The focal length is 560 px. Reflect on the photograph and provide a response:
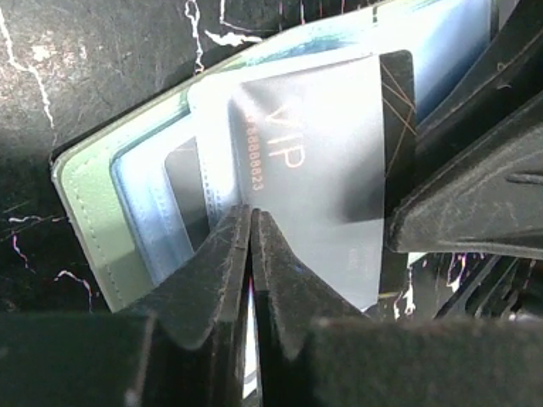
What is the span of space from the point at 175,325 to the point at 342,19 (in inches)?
4.44

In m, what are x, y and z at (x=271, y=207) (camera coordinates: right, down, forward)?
(0.000, 0.001, 0.145)

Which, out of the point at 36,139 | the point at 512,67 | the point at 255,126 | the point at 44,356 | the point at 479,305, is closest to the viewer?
the point at 44,356

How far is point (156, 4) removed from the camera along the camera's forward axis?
0.121 metres

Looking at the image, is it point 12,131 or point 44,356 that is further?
point 12,131

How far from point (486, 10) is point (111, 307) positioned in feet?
0.477

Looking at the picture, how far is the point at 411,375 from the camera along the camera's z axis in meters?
0.033

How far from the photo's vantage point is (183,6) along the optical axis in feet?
0.415

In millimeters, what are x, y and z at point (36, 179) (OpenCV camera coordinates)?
(-49, -5, 114)

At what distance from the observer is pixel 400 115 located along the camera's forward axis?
0.147m

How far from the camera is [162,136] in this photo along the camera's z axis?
0.424 ft

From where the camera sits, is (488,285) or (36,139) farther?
(488,285)

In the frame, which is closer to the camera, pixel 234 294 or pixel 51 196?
pixel 234 294

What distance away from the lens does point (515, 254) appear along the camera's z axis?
0.534ft

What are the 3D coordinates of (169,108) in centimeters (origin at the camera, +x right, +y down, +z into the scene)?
(-2.4, -2.2, 12.9)

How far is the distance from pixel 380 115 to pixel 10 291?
98mm

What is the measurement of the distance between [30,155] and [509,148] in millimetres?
118

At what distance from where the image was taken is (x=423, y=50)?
0.537 ft

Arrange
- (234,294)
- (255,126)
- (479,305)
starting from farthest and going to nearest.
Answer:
(479,305)
(255,126)
(234,294)

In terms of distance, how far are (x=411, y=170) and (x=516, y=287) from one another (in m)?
0.328

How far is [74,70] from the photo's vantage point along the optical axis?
4.40 inches

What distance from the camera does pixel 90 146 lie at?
11.9 cm

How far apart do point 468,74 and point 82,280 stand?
12.8 centimetres
